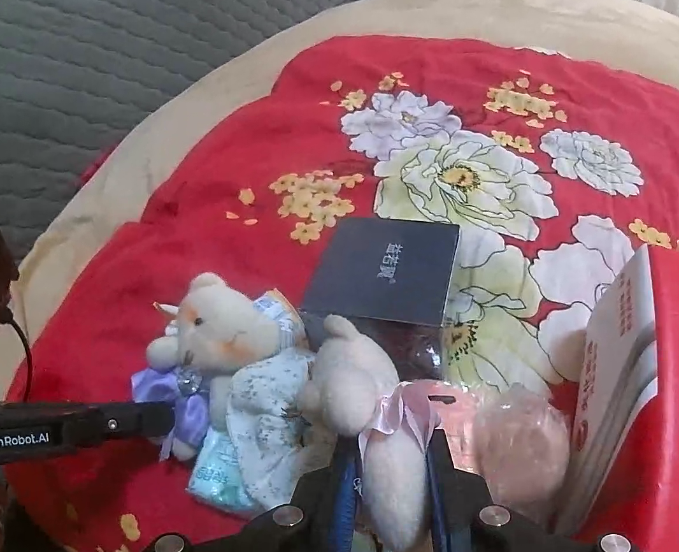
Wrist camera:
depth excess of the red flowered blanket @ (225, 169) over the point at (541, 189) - 10 centimeters.
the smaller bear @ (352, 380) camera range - 11 centimeters.
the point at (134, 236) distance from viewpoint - 38 centimeters.
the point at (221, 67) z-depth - 72 centimeters.
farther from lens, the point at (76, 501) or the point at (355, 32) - The point at (355, 32).
